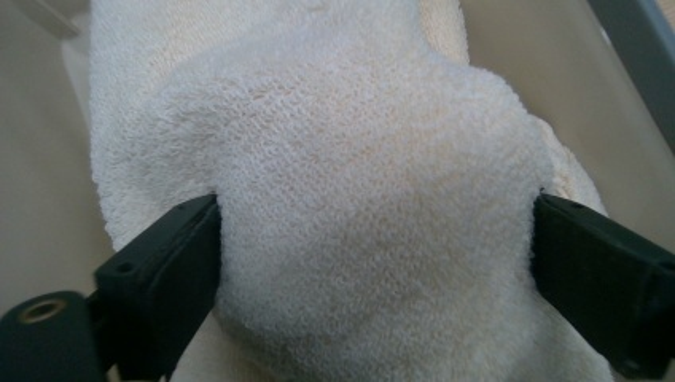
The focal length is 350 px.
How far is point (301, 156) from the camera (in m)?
0.083
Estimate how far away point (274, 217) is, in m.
0.084
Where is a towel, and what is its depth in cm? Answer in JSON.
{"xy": [358, 191], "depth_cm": 8.0}
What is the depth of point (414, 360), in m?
0.082
